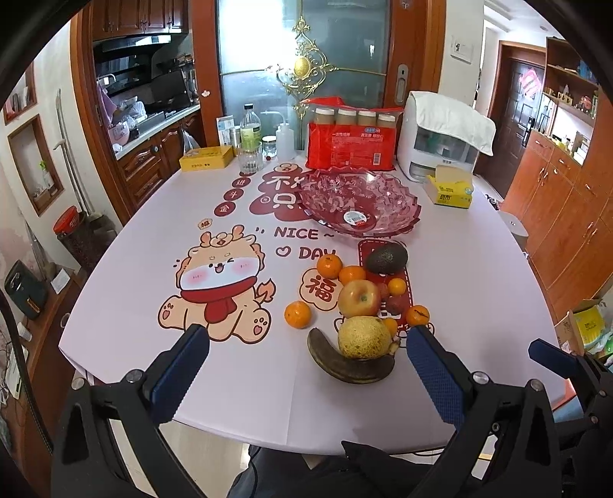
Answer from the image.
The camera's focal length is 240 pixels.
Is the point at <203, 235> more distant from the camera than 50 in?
no
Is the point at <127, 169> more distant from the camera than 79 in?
no
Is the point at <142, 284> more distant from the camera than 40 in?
no
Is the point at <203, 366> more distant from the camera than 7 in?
yes
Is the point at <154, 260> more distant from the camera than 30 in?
no
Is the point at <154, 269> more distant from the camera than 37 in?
no
